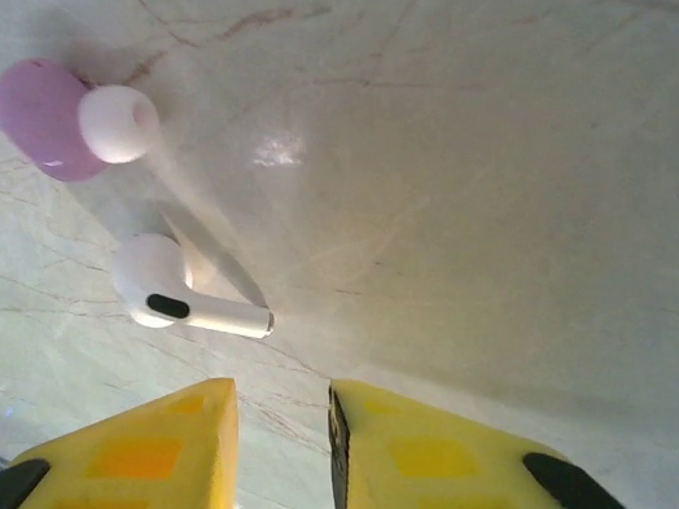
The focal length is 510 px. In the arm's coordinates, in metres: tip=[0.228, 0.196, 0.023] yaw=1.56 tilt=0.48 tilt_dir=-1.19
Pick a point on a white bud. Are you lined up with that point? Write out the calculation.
White bud: at (183, 302)
Where the gripper would land: (313, 346)
Gap right in the picture ≈ -0.022 m
Gap up in the picture ≈ 0.014 m
Picture right, in the arm's axes = (cos(yaw), sin(yaw)) = (cos(1.56), sin(1.56)) = (0.011, 1.000)
Picture up, in the arm's axes = (-sin(yaw), cos(yaw)) = (-1.000, 0.011)
Move = gap right × picture right + gap up × picture up = -0.022 × (0.011, 1.000) + 0.014 × (-1.000, 0.011) = (-0.014, -0.022) m
Target = tip + move = (0.228, 0.196) + (-0.014, -0.022) = (0.214, 0.174) m
Length of the move = √((-0.014)² + (-0.022)²) = 0.026 m
Lined up (within 0.02 m)? 0.026 ≥ 0.02, so no
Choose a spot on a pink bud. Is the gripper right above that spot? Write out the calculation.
Pink bud: at (47, 121)
Where the gripper would land: (313, 346)
Gap right in the picture ≈ -0.042 m
Gap up in the picture ≈ 0.049 m
Picture right, in the arm's axes = (cos(yaw), sin(yaw)) = (cos(1.56), sin(1.56)) = (0.011, 1.000)
Picture up, in the arm's axes = (-sin(yaw), cos(yaw)) = (-1.000, 0.011)
Move = gap right × picture right + gap up × picture up = -0.042 × (0.011, 1.000) + 0.049 × (-1.000, 0.011) = (-0.049, -0.041) m
Target = tip + move = (0.228, 0.196) + (-0.049, -0.041) = (0.179, 0.155) m
Length of the move = √((-0.049)² + (-0.041)²) = 0.064 m
Lined up (within 0.02 m)? 0.064 ≥ 0.02, so no
